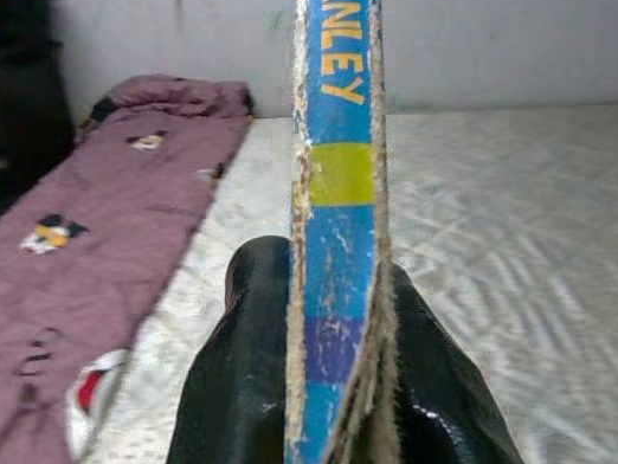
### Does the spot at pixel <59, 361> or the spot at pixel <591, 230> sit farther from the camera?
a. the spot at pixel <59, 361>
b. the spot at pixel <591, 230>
b

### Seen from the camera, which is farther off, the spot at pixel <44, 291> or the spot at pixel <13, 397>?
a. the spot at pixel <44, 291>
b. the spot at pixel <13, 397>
a

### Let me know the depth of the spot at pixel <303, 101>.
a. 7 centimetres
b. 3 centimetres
a

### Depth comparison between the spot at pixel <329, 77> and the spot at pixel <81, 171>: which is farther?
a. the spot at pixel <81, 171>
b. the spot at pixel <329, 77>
a

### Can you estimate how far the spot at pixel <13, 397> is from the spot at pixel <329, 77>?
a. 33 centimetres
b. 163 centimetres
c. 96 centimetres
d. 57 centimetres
d

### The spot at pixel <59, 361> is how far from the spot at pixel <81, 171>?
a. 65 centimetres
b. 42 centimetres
a

